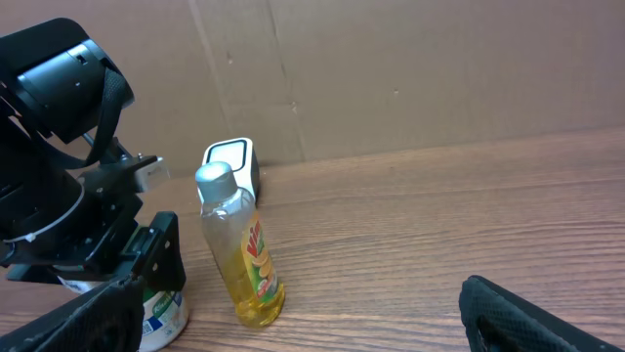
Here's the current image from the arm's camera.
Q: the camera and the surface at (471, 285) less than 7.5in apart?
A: yes
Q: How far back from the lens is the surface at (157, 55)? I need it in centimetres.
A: around 61cm
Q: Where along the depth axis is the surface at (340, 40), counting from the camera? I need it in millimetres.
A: around 539mm
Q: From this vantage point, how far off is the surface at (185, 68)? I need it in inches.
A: around 24in
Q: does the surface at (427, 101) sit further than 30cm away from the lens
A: yes
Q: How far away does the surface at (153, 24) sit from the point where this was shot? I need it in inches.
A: around 23in
